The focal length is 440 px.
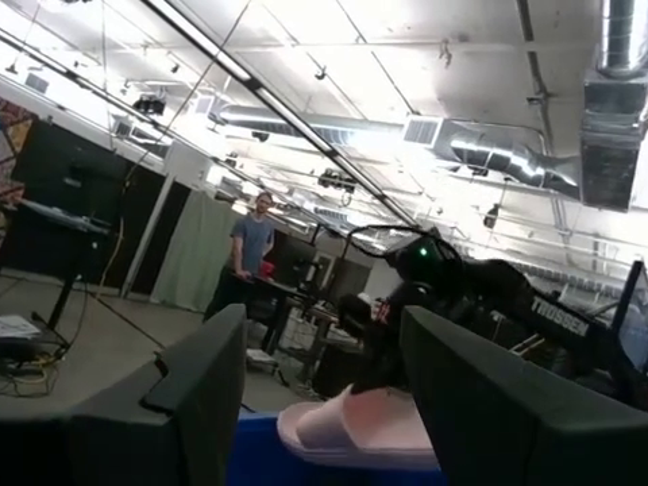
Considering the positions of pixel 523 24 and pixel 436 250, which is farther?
pixel 523 24

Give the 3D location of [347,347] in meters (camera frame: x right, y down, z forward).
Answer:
(0.237, 1.096, 4.606)

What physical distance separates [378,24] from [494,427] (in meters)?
3.539

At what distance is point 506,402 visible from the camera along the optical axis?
0.216 ft

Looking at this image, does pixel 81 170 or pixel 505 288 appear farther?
pixel 81 170

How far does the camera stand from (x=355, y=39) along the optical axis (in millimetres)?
3441

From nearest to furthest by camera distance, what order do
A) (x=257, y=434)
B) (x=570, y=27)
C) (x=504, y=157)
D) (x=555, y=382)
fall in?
(x=555, y=382) < (x=257, y=434) < (x=570, y=27) < (x=504, y=157)

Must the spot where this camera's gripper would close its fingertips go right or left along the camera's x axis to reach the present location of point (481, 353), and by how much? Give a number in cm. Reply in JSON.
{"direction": "right", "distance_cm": 2.7}

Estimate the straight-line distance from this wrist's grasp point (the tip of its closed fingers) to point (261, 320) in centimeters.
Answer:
517.5

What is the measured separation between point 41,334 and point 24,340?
21.6 centimetres

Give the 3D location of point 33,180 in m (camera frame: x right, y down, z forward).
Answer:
(-1.999, -0.433, 2.826)

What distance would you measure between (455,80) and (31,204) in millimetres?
3236

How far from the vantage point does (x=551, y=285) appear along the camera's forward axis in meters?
5.597

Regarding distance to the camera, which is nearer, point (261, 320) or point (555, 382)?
point (555, 382)

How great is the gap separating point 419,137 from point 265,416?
3.626 meters

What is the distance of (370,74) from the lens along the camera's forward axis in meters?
3.795

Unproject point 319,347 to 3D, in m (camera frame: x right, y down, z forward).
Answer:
(-0.061, 1.134, 4.741)

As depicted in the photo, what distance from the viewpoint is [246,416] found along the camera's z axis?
20.11 inches

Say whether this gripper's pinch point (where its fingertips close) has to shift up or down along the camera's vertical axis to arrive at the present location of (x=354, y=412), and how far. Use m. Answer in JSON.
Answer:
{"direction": "down", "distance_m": 0.178}

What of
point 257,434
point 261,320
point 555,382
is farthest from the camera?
point 261,320

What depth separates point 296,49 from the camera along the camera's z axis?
12.525 ft

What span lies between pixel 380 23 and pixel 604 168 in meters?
1.853

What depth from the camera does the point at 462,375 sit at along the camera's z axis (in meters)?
0.078

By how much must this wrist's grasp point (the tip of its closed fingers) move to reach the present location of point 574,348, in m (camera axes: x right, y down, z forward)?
(0.348, 0.128, 0.527)

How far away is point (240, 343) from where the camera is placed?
93 millimetres

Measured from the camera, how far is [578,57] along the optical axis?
2.840 meters

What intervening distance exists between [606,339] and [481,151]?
3.293 meters
